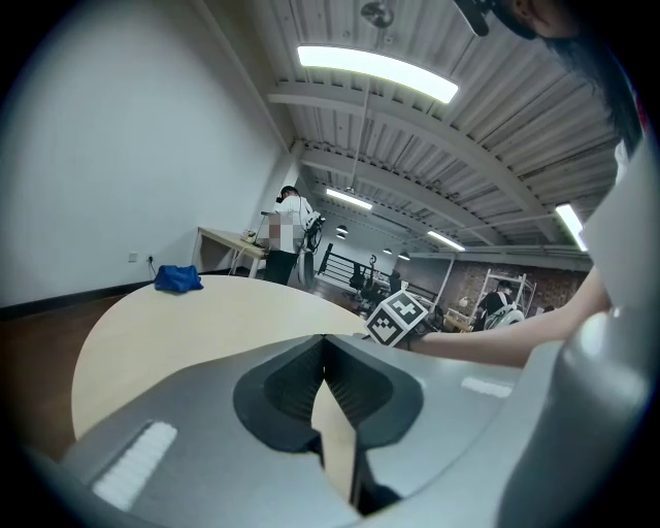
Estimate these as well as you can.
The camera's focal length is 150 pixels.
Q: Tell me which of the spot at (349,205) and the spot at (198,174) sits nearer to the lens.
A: spot at (198,174)
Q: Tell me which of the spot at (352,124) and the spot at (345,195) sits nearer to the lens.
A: spot at (352,124)
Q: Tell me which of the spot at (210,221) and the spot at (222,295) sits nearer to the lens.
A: spot at (222,295)
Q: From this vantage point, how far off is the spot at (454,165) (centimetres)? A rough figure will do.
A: 170
